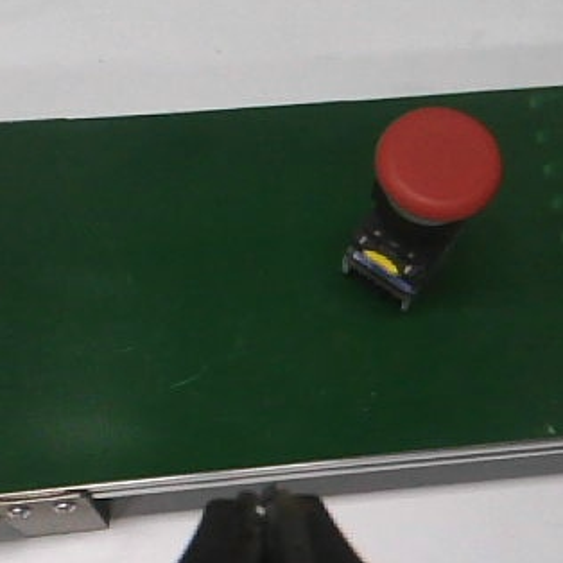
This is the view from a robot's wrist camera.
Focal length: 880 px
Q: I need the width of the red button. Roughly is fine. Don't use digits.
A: Four centimetres
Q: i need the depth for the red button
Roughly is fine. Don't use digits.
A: Twenty-six centimetres
